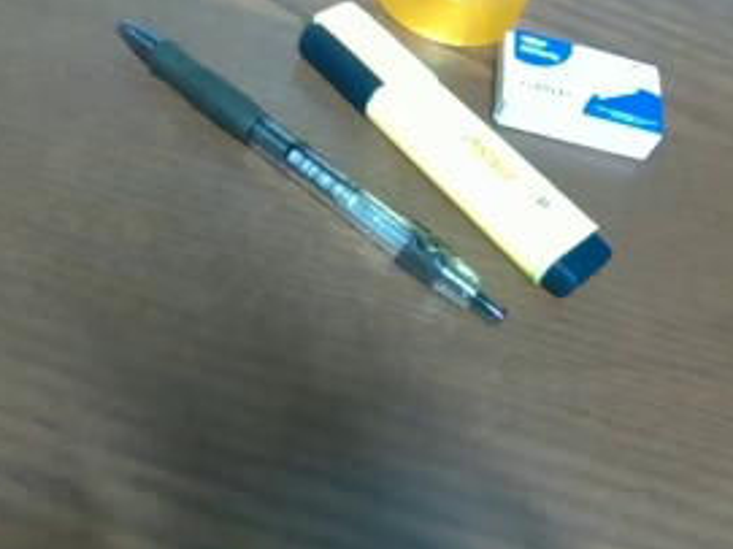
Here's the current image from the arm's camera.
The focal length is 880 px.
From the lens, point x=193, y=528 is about 19.4 centimetres away.
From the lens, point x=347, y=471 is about 21.0 centimetres away.
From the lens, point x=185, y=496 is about 19.7 centimetres away.
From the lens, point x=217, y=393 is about 21.3 centimetres away.
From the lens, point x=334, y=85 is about 27.5 centimetres away.
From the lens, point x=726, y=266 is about 27.7 centimetres away.
